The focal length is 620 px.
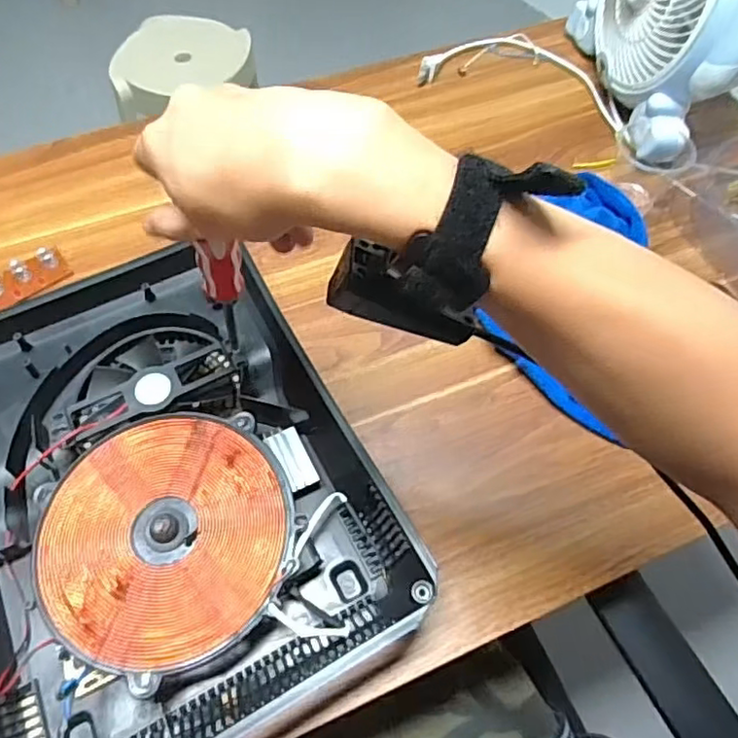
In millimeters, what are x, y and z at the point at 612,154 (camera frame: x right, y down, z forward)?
(259, -231, 652)

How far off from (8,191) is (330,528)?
47.7 cm

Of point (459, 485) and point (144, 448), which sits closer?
point (144, 448)

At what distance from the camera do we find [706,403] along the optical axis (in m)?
0.241

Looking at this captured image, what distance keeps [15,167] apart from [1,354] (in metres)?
0.255

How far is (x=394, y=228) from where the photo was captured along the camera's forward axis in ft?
0.755

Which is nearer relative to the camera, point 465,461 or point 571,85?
point 465,461

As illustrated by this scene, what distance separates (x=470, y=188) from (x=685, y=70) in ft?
1.626

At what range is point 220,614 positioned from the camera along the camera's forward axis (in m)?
0.373

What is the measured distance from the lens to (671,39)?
1.938 ft

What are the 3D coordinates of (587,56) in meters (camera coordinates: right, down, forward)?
(0.267, -0.382, 0.736)

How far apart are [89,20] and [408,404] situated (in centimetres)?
234.3

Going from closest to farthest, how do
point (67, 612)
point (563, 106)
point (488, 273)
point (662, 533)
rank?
point (488, 273), point (67, 612), point (662, 533), point (563, 106)

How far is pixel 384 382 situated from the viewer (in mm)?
512

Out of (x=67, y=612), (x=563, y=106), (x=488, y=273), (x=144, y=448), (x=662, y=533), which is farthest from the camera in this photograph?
(x=563, y=106)

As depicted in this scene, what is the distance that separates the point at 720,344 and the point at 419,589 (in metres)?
0.230

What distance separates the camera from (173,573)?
0.383 m

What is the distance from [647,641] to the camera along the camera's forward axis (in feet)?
1.663

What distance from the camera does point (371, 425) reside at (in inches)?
19.21

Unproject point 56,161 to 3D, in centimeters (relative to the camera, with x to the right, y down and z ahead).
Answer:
(-32.5, -21.6, 61.9)

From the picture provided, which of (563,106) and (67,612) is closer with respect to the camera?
(67,612)

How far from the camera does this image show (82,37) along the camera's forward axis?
2.155m

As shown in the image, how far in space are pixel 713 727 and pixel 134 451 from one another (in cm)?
46.5
